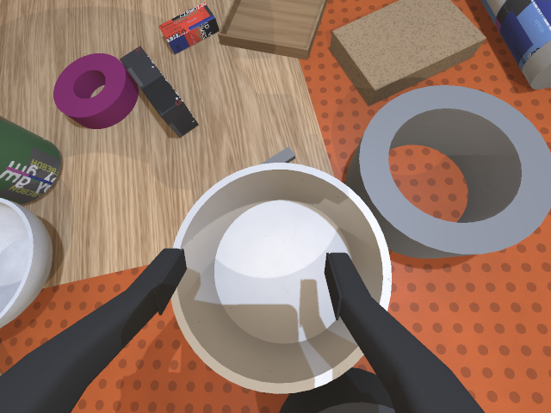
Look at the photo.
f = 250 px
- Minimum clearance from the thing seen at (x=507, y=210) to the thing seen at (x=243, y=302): 0.8 cm
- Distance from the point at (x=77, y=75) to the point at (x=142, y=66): 7.9 cm
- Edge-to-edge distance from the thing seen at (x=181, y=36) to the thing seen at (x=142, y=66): 2.7 cm
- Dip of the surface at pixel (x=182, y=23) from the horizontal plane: 0 deg
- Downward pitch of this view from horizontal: 74 deg
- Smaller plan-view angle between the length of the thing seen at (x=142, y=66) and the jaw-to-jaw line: 52 deg
